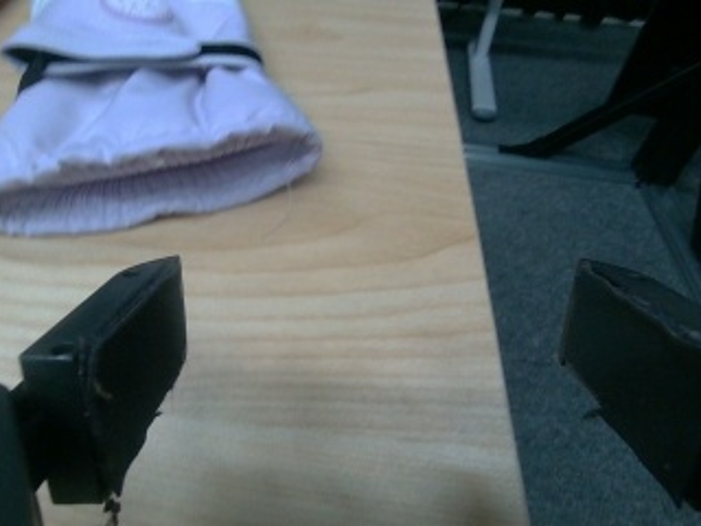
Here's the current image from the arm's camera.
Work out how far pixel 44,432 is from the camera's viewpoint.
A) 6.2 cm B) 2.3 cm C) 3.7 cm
A

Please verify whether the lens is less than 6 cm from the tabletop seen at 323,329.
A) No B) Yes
A

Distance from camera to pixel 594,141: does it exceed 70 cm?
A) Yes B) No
A

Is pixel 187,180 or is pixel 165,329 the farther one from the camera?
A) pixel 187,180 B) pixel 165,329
A

